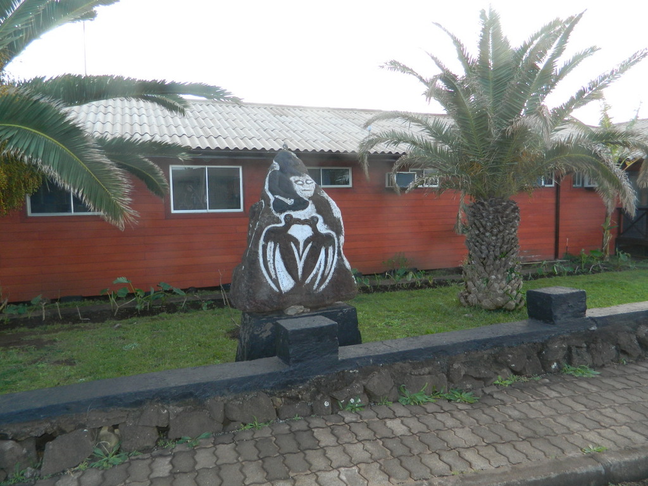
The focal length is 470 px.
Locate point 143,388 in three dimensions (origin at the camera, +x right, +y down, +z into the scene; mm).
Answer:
(-1244, 1004, 3254)

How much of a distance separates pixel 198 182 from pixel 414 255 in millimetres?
5015

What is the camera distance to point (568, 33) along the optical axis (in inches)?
240

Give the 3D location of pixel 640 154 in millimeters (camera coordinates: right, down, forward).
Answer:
(6881, -1932, 10266)

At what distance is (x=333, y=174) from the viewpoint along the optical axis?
32.8 ft

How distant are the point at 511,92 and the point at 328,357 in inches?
179

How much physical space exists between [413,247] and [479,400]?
6.93 metres

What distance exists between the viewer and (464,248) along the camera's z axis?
11.4 meters

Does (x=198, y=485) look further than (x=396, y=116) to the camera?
No

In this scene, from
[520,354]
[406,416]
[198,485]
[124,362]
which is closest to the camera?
[198,485]

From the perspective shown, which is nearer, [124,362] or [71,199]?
[124,362]

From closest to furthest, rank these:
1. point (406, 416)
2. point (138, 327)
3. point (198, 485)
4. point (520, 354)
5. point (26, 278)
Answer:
point (198, 485) < point (406, 416) < point (520, 354) < point (138, 327) < point (26, 278)

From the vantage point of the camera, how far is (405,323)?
21.8ft

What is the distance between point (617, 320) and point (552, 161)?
2.65m

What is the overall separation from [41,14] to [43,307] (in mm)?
4167

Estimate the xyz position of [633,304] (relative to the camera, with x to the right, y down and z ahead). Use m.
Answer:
(3.41, 0.67, 5.20)

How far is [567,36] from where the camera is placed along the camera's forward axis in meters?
6.12

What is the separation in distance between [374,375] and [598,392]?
2011 mm

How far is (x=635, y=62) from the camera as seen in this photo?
611 cm

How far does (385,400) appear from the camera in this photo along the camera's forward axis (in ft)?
12.9

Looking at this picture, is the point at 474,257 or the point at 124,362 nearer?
the point at 124,362

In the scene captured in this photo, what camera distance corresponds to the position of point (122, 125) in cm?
914

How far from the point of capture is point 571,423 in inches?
142
